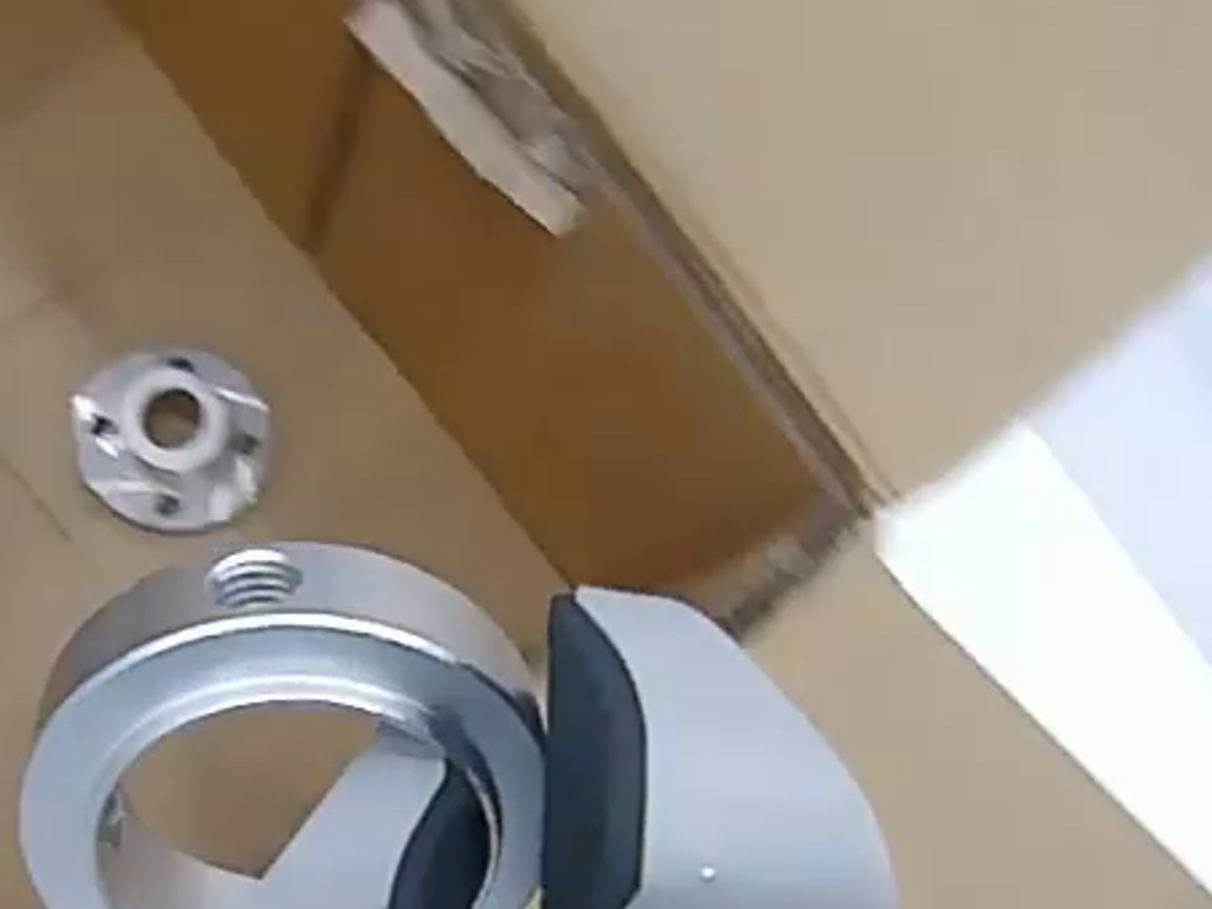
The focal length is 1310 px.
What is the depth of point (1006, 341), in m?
0.26
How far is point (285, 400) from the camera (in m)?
0.39
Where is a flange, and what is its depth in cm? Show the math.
Location: (175, 443)
Edge pixels: (72, 450), (273, 435)
Apparent span = √((273 - 72)² + (450 - 435)²) = 202 px
Actual span ≈ 5.5 cm
Distance from the camera = focal length · actual span / apparent span = 1310 · 5.5 / 202 = 35.7 cm
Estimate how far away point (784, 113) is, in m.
0.26
